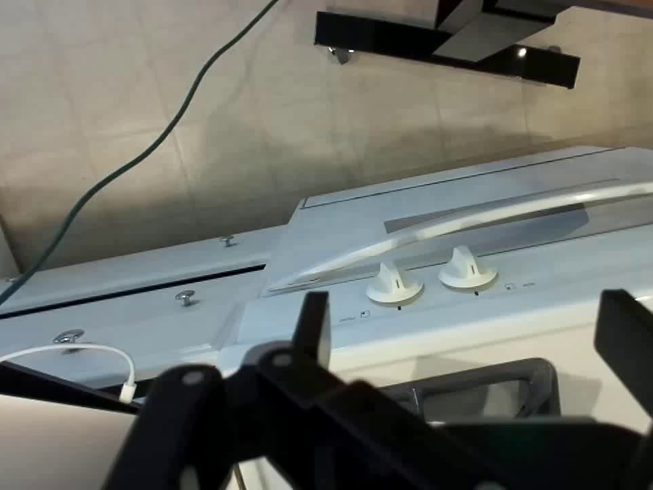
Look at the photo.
<question>i need the depth for the spot at (13, 48)
No need to be exact.</question>
<answer>132 centimetres.</answer>
<question>i need the depth for the spot at (558, 140)
No need to be exact.</question>
<answer>132 centimetres.</answer>
<question>i need the depth for the spot at (137, 450)
No need to be exact.</question>
<answer>9 centimetres.</answer>
<question>i need the depth for the stove located at (580, 261)
No need to be exact.</question>
<answer>50 centimetres.</answer>
